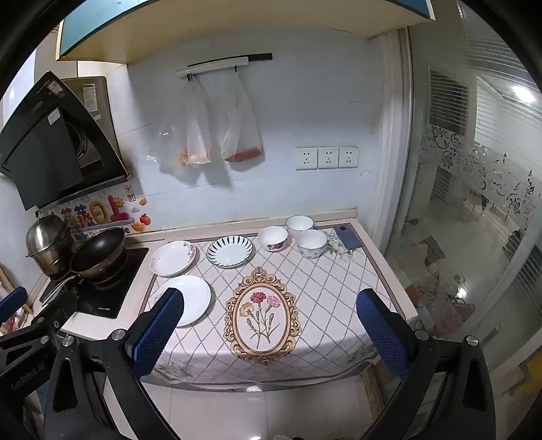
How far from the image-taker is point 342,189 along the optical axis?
3.010ft

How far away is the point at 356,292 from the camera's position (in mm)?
634

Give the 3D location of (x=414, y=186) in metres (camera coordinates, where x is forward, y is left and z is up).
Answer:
(0.706, -0.605, 0.175)

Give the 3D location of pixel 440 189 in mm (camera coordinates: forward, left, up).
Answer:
(580, -642, 146)

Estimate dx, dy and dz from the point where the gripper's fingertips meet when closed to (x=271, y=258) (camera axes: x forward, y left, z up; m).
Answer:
(0.679, -0.005, -0.080)

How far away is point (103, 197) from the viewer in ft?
2.663

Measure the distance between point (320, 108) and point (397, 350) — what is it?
0.837 metres

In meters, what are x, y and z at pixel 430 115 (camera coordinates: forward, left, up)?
(0.500, -0.584, 0.410)

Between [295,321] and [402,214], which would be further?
[402,214]

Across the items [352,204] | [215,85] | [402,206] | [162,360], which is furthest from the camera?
[352,204]

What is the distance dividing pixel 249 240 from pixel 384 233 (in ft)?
2.024

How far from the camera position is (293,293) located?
2.162 feet

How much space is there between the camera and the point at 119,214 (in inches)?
34.58

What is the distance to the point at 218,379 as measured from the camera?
60.3 centimetres

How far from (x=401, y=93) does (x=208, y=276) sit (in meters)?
1.002

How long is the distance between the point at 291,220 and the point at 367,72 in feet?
2.457

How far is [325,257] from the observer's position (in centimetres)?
78.5

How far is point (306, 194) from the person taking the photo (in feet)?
3.020

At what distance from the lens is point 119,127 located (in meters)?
0.643

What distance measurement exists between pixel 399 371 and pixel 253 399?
131.5cm

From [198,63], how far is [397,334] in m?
0.874

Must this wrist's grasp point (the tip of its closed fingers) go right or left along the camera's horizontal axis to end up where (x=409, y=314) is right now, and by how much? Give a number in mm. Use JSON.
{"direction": "right", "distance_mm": 452}

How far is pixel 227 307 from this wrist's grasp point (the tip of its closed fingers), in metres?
0.562

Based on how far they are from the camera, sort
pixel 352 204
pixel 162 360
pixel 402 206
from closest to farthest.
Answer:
pixel 162 360
pixel 402 206
pixel 352 204

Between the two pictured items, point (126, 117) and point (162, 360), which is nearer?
point (162, 360)

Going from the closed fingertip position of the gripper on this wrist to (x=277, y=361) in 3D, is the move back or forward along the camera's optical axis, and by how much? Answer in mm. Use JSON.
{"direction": "forward", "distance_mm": 404}

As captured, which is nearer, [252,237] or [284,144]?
[284,144]
